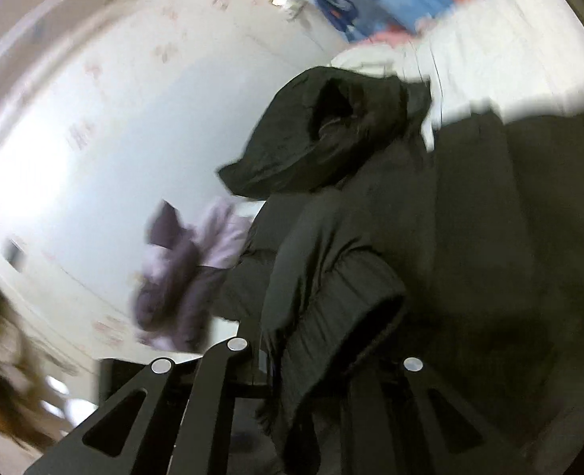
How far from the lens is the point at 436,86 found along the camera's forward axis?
36.4 cm

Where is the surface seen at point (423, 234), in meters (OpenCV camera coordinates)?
(0.123, -0.003, 0.206)

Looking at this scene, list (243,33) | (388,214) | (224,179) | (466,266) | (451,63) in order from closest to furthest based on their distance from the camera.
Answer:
(466,266)
(388,214)
(451,63)
(224,179)
(243,33)

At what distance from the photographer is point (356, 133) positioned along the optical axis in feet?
1.15

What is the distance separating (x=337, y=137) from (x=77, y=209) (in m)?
0.84

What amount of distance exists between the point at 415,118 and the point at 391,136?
78 millimetres

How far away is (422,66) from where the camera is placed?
413 millimetres

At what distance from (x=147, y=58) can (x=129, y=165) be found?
52.4cm

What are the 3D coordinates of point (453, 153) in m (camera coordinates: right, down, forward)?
(0.183, -0.094, 0.222)

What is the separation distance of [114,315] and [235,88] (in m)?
1.00

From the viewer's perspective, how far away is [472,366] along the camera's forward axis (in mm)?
99

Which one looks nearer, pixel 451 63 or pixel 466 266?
pixel 466 266

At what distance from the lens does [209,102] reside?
33.00 inches

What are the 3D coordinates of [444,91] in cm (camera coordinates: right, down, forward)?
(29.5, -27.6, 34.0)

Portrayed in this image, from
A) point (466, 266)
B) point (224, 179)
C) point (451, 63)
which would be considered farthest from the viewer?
point (224, 179)

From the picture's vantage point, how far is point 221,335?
1.285 feet

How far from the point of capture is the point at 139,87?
70.5 cm

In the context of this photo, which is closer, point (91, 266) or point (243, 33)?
point (91, 266)

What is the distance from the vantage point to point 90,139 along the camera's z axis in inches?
24.38

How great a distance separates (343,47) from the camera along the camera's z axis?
787 mm

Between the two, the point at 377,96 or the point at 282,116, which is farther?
the point at 282,116

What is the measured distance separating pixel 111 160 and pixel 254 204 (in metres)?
0.59

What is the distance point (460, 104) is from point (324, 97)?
0.912 feet
